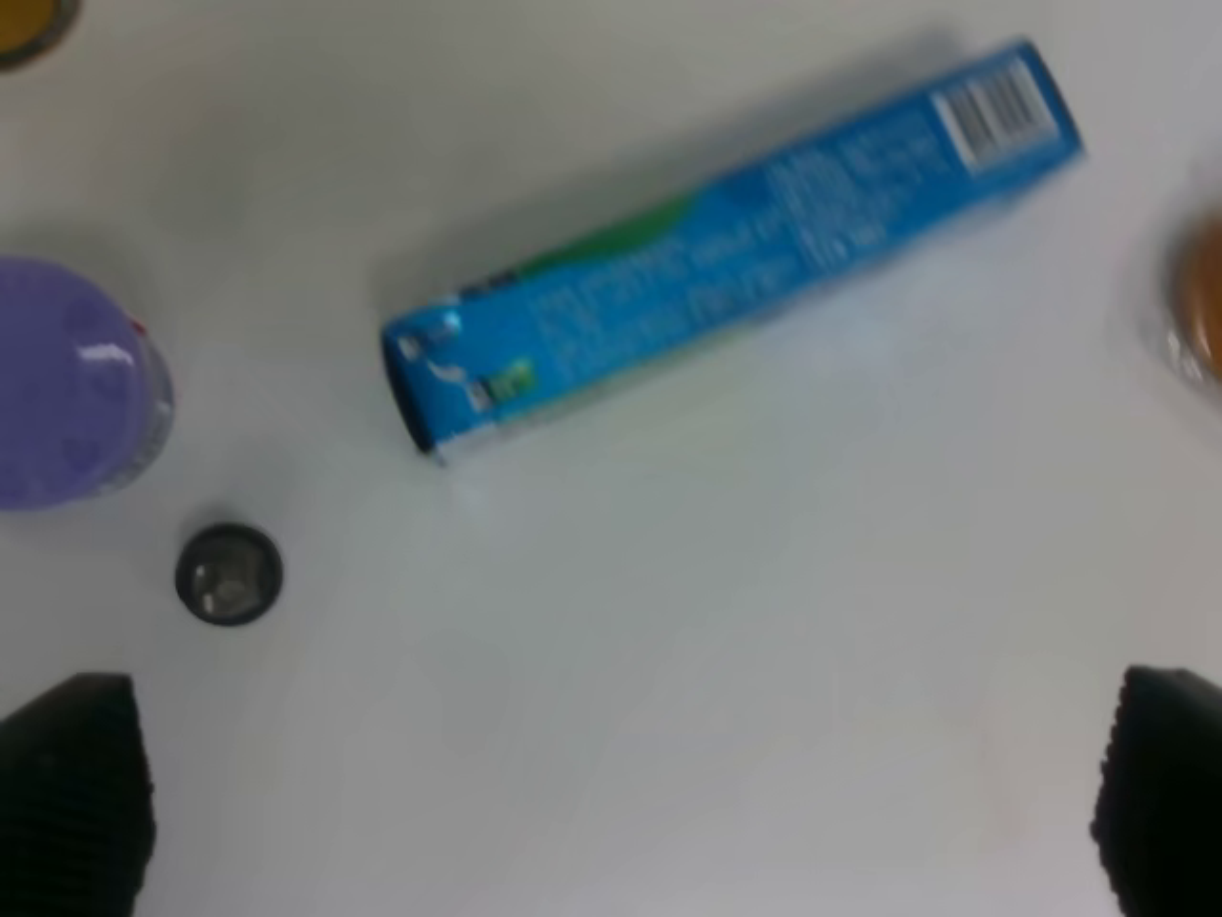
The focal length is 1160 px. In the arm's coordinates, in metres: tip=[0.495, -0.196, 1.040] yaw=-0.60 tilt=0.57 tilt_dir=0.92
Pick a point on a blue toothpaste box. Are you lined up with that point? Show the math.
Blue toothpaste box: pixel (701, 262)
Spot straight below the gripper: (568, 686)
Gap right in the image ≈ 0.040 m
Gap up in the image ≈ 0.133 m
Image right, in the arm's axes = (cos(yaw), sin(yaw)) = (cos(-0.60), sin(-0.60)) = (0.825, -0.565)
Image up, in the arm's axes = (-sin(yaw), cos(yaw)) = (0.565, 0.825)
Move = gap right * image right + gap up * image up = 0.040 * (0.825, -0.565) + 0.133 * (0.565, 0.825) = (0.108, 0.087) m
Goal = tip + move = (0.495, -0.196) + (0.108, 0.087) = (0.603, -0.109) m
Distance to move = sqrt(0.108^2 + 0.087^2) = 0.139 m
Lined up (within 0.02 m)? 0.139 >= 0.02, so no
